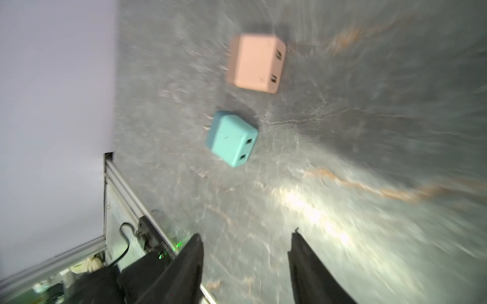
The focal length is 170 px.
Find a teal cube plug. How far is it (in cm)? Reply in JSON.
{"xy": [232, 135], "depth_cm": 16.6}
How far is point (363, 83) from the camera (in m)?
0.123
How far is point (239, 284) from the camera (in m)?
0.223
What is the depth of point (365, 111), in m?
0.125
